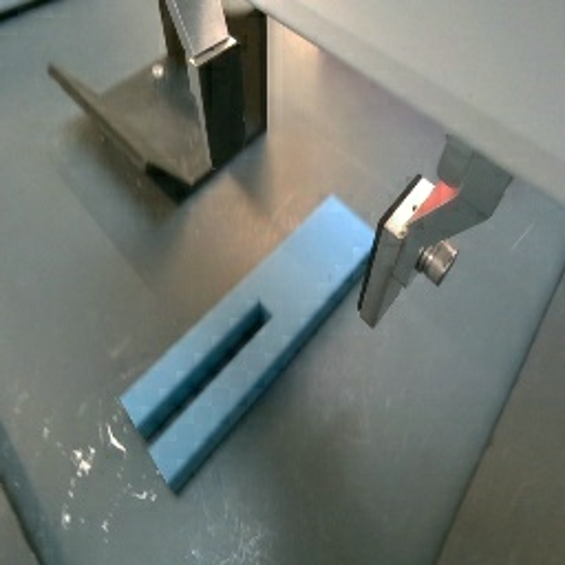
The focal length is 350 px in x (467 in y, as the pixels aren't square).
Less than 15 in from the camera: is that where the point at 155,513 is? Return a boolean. true
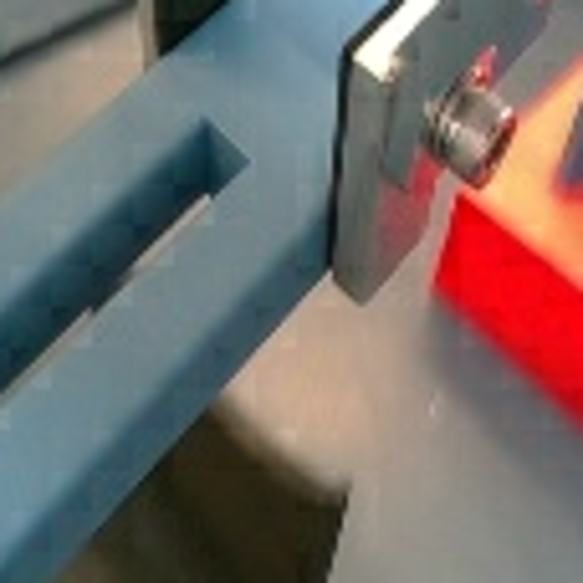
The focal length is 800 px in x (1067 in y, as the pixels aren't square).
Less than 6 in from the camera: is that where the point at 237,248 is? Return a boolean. true
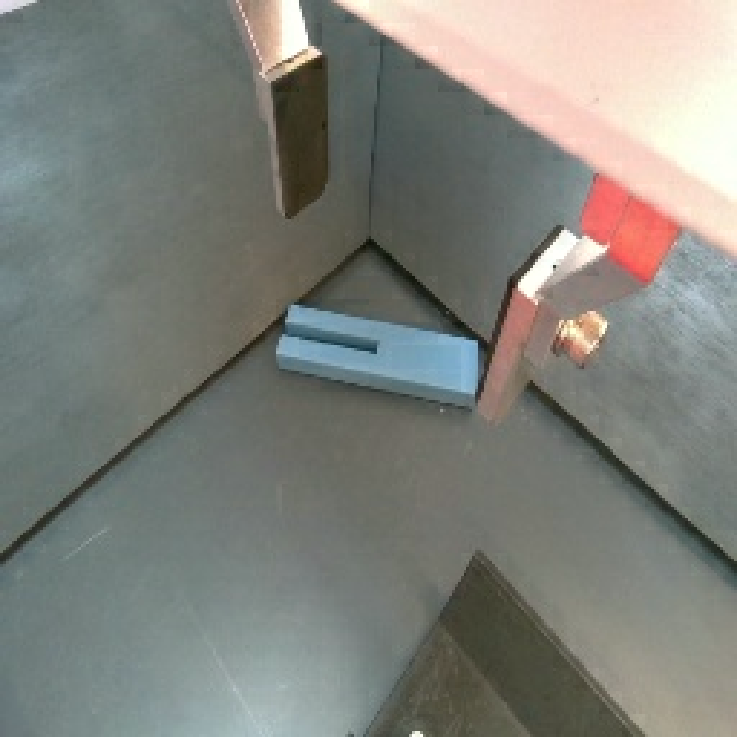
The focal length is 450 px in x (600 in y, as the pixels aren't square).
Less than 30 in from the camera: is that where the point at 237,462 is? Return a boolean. true
